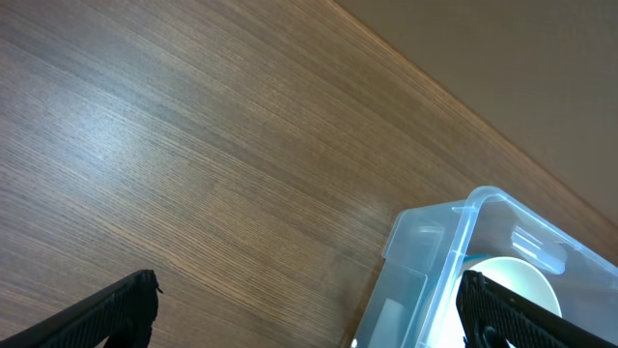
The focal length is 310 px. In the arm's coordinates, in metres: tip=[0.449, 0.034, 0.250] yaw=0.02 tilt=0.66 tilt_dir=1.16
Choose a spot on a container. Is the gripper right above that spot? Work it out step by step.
Container: at (486, 225)
Spot straight below the gripper: (234, 236)
Error right in the image ≈ 0.255 m
Error up in the image ≈ 0.013 m
Image right, in the arm's axes = (cos(yaw), sin(yaw)) = (cos(0.02), sin(0.02)) = (1.000, 0.020)
Image up, in the arm's axes = (-sin(yaw), cos(yaw)) = (-0.020, 1.000)
Move = error right × image right + error up × image up = 0.255 × (1.000, 0.020) + 0.013 × (-0.020, 1.000) = (0.255, 0.018) m
New position = tip + move = (0.449, 0.034) + (0.255, 0.018) = (0.704, 0.052) m
Distance to move = √(0.255² + 0.018²) = 0.256 m
Lined up (within 0.02 m)? 0.256 ≥ 0.02, so no
